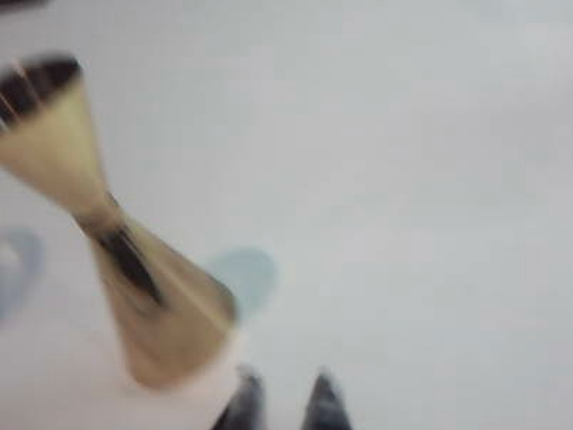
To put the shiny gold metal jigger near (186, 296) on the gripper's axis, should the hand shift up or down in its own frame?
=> It's down.
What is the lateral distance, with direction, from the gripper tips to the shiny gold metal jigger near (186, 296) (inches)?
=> About 2.4 in left, I think.
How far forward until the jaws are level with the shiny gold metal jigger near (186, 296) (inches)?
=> 5.0 in in the pointing direction.
